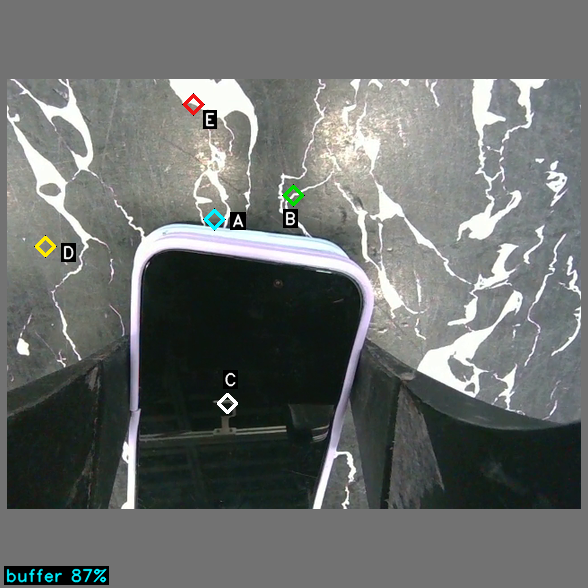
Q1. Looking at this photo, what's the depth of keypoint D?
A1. about 13.4 cm

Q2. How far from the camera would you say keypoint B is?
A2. about 13.4 cm

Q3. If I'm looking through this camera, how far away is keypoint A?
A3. about 13.5 cm

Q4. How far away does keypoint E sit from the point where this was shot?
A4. about 12.2 cm

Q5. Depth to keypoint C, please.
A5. about 13.4 cm

